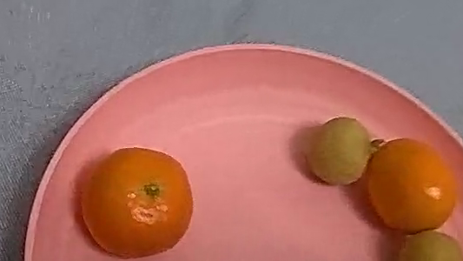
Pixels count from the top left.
When the wrist drifts right in the image from above the mandarin at pixel x=136, y=203, is it going toward or away from the pale green fruit at pixel x=339, y=149? -> toward
If a hand at the photo's centre retreats from the pale green fruit at pixel x=339, y=149, does it go left or right? -> left
The mandarin at pixel x=136, y=203 should sit in the middle of the final image. Trimming is not allowed, only adding canvas: which side, right or left? -> left
